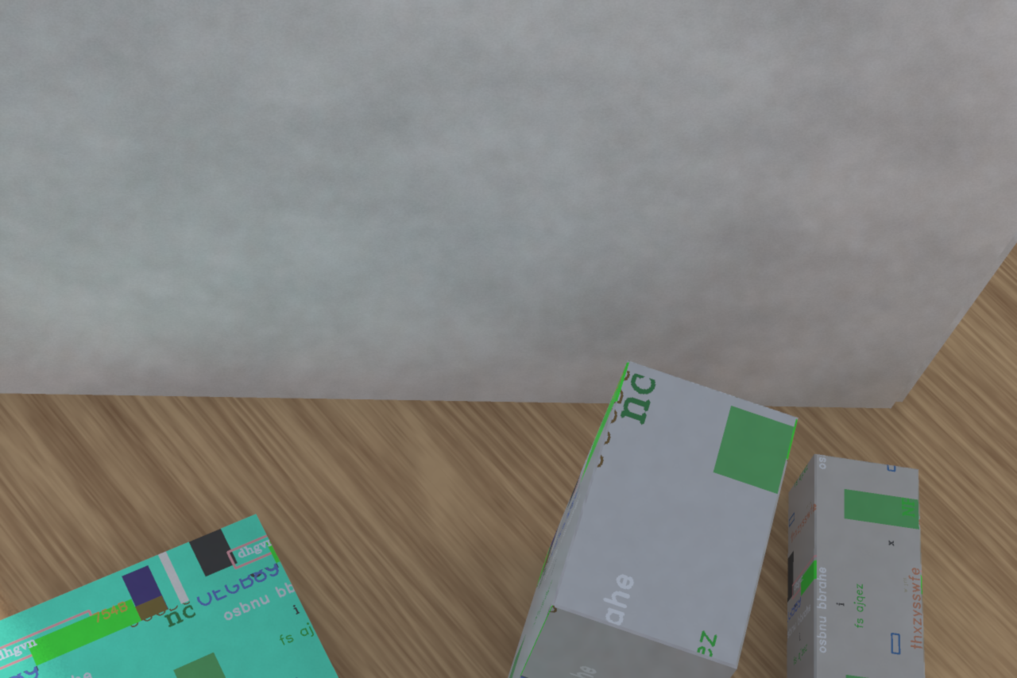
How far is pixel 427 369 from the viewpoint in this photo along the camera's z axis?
30.72 inches

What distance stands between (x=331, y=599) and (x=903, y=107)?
312 mm

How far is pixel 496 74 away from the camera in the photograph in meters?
0.603

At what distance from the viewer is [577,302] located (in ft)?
2.419

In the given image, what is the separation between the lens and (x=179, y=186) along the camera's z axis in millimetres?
649

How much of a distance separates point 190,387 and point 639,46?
289 millimetres

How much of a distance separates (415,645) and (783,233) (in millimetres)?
230

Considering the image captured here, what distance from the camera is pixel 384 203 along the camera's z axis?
0.666 meters

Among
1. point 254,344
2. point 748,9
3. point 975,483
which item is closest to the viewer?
point 748,9

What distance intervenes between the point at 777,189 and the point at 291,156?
183mm

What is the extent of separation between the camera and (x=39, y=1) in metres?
0.558

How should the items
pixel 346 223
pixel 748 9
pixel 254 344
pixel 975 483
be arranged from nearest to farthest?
pixel 748 9 → pixel 346 223 → pixel 254 344 → pixel 975 483

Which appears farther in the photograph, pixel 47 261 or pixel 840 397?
pixel 840 397

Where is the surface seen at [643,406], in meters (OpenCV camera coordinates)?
(0.047, 0.023, 0.619)

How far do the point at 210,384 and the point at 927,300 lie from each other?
311mm

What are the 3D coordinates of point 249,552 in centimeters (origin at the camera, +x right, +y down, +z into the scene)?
(-10.7, 8.8, 73.9)

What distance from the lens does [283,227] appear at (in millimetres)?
676

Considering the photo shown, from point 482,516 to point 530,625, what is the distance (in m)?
0.096

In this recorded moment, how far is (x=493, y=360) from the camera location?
77.7 centimetres

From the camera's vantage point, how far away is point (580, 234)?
693 mm

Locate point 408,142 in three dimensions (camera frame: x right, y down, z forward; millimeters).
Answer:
(-35, -70, 634)

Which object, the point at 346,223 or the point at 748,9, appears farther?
the point at 346,223

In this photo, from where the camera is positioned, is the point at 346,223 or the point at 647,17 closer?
the point at 647,17
